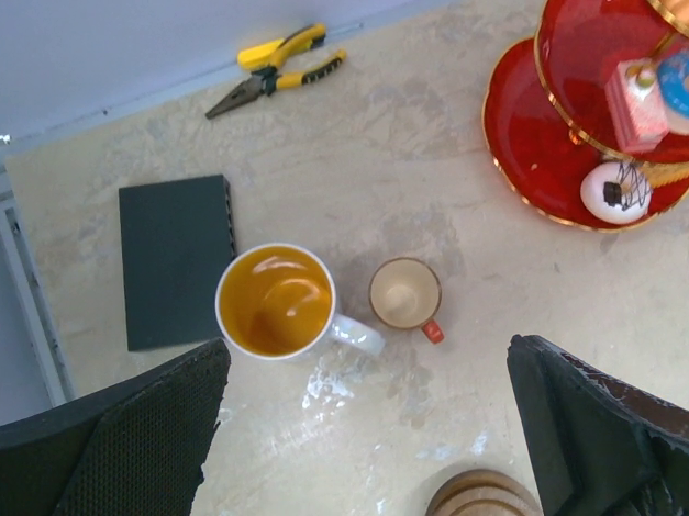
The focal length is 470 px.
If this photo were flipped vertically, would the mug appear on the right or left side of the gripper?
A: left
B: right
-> A: left
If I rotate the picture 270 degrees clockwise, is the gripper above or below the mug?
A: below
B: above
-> B: above
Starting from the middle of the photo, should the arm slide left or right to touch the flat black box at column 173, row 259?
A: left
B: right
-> A: left
